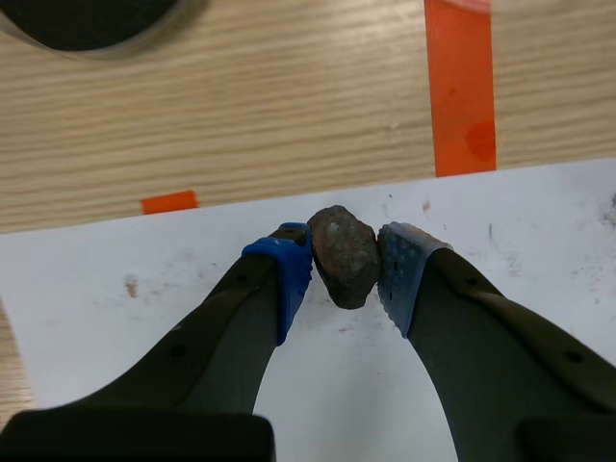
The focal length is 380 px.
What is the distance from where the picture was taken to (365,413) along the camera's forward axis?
147 mm

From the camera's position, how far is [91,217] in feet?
0.447

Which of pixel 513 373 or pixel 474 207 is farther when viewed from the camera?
pixel 474 207

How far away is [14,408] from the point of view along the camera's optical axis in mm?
152

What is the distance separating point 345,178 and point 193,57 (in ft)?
0.211

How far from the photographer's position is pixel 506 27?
119 mm

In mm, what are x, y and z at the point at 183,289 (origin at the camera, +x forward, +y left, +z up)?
(140, 47, -19)

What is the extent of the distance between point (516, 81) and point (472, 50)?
18mm

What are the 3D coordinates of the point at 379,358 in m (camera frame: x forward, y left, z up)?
(0.142, -0.026, -0.045)

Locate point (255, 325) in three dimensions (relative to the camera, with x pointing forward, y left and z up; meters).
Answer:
(0.102, 0.015, -0.024)

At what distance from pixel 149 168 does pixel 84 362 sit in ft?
0.267

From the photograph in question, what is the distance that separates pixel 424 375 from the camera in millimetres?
143

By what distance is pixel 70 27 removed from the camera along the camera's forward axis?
11.7 cm

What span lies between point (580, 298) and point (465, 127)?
75mm

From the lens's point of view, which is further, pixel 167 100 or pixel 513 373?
pixel 167 100

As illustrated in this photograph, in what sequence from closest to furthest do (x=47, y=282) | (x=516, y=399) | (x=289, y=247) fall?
1. (x=516, y=399)
2. (x=289, y=247)
3. (x=47, y=282)

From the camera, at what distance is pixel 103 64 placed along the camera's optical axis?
0.414 feet

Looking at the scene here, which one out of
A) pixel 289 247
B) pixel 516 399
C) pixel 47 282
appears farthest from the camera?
pixel 47 282

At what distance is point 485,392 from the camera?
0.281 ft

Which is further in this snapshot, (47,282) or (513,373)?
(47,282)

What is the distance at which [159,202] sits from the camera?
13.4 centimetres

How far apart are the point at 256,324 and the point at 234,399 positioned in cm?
2.1

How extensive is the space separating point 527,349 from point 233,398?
6.4 centimetres
